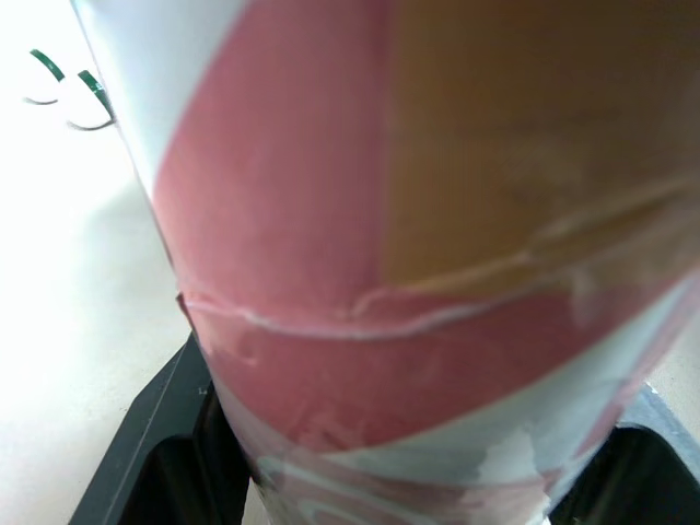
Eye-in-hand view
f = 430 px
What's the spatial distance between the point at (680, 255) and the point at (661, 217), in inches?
Estimated: 0.7 inches.
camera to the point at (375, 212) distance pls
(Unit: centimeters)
That's 5.1 centimeters.
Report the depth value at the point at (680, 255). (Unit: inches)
2.6 inches.
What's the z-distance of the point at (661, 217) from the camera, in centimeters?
Roughly 5.5 centimeters.
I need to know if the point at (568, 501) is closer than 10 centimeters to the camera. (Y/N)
Y
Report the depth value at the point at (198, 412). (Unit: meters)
I'd say 0.063 meters.
